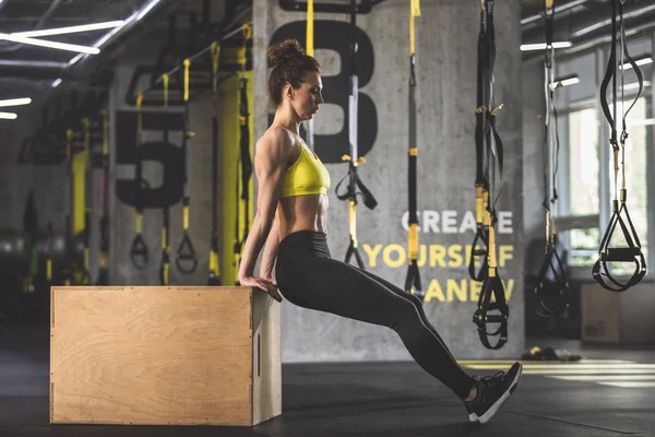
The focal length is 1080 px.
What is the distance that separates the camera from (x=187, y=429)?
13.3 ft

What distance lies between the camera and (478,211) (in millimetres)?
5305

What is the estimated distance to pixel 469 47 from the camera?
791 cm

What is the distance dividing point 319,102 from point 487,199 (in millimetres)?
1053

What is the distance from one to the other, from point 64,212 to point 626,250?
17311 millimetres

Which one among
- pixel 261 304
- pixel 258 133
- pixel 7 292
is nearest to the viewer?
pixel 261 304

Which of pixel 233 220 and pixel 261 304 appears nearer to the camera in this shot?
pixel 261 304

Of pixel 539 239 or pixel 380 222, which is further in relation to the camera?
pixel 539 239

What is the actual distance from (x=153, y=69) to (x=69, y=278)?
3974 mm

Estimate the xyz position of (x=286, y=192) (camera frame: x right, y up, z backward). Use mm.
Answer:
(-151, 95, -3984)

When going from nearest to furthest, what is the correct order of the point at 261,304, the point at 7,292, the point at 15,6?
the point at 261,304 < the point at 15,6 < the point at 7,292

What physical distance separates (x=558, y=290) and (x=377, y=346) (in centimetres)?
248

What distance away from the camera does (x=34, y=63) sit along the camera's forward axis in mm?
13578

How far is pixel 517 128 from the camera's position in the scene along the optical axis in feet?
26.0

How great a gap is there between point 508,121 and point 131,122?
7758 mm

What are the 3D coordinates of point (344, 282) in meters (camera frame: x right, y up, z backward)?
(0.06, -0.23, -3.84)

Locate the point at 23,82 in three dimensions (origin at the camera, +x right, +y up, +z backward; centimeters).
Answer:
(-480, 215, -1708)

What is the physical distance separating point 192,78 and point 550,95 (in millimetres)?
9606

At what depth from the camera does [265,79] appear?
7.52 meters

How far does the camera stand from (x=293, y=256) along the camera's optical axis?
12.9ft

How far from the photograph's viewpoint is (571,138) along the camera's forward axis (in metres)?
14.9

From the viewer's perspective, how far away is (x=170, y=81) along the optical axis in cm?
1391

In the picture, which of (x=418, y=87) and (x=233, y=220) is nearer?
(x=418, y=87)
